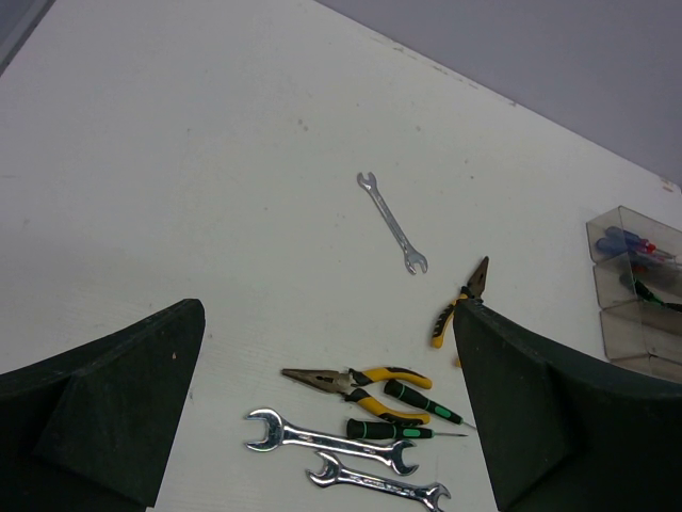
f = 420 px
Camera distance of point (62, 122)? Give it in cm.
40.9cm

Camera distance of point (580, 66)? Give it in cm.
65.9cm

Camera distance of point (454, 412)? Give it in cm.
46.4cm

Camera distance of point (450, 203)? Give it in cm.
57.7cm

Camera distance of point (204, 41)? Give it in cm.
51.2cm

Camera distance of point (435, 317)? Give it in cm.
49.9cm

